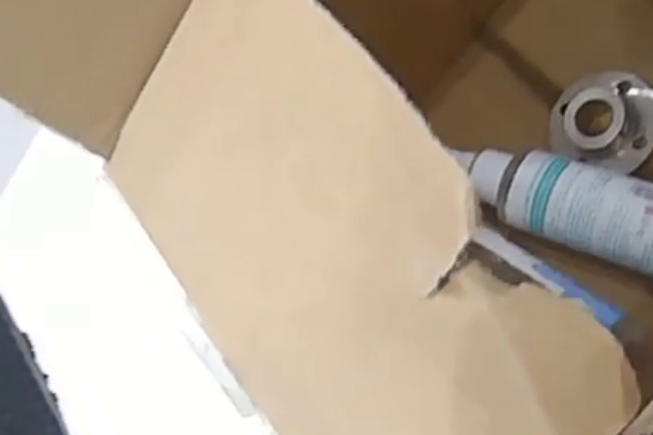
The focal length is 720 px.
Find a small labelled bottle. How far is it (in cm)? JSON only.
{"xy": [617, 218], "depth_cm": 31.9}
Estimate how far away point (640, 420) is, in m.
0.193
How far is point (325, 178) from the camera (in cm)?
24.9
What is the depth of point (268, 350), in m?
0.261
